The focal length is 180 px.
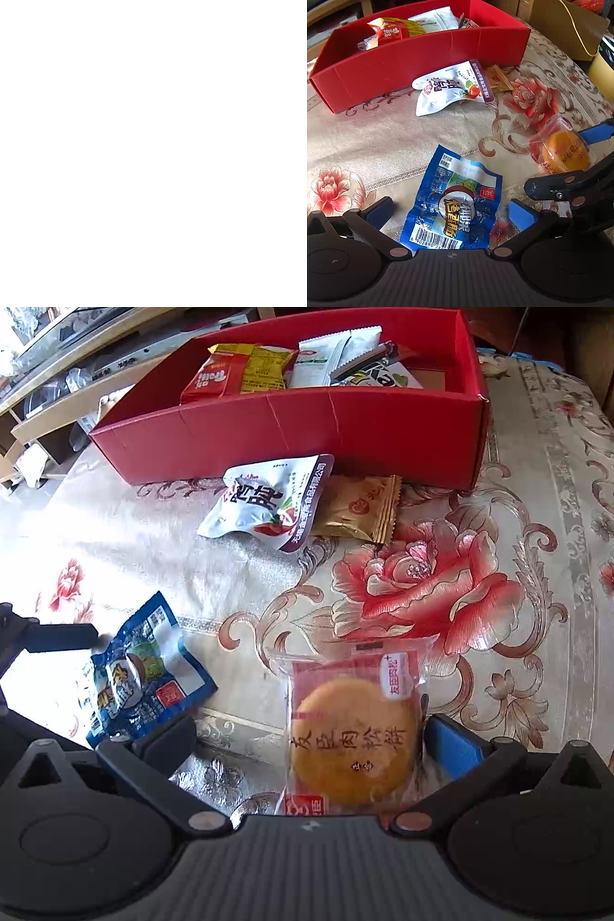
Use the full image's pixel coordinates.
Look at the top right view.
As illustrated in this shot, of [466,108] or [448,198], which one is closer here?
[448,198]

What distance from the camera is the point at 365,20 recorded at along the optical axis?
0.719 feet

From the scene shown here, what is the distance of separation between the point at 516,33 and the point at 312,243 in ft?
0.90

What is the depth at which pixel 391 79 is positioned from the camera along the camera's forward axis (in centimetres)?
18.6

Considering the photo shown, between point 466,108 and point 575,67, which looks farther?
point 575,67

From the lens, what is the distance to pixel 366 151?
0.17 m

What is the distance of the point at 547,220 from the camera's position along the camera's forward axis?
0.274 ft

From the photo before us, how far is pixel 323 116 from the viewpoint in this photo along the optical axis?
184 millimetres

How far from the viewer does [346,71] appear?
5.78 inches

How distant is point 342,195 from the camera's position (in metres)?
0.14

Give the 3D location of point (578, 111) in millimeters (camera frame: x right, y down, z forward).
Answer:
(171, -62, 209)

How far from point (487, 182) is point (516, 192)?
0.03 meters

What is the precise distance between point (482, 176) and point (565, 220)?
8.2 centimetres

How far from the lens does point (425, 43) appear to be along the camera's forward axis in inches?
6.34

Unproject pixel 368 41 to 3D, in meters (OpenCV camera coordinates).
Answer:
(-0.122, -0.154, 0.181)

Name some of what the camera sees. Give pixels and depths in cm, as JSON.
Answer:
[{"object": "flowered tablecloth", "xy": [381, 142], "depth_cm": 17.1}]

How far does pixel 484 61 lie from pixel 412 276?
23.9 cm
